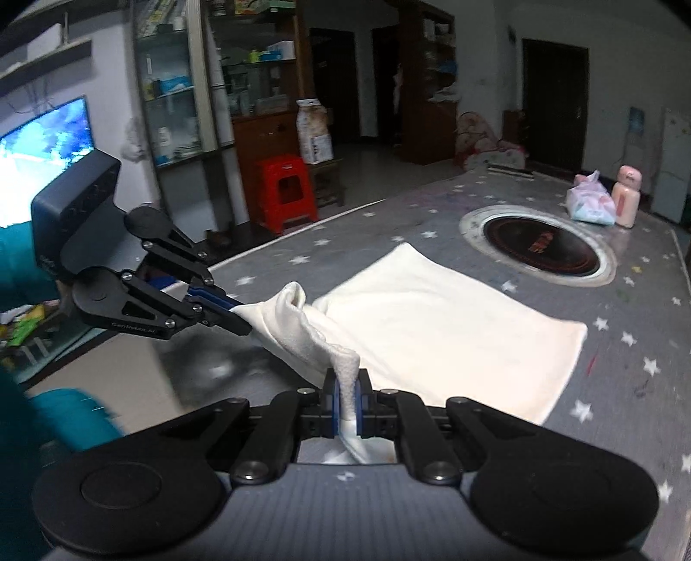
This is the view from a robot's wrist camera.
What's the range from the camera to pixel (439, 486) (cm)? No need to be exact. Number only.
5
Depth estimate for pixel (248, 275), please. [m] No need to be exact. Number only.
0.45
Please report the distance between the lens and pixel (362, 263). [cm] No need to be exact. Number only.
46
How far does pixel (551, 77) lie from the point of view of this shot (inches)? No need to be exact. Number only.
117
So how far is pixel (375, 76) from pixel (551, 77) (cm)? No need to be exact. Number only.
265
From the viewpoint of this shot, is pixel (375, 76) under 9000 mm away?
yes
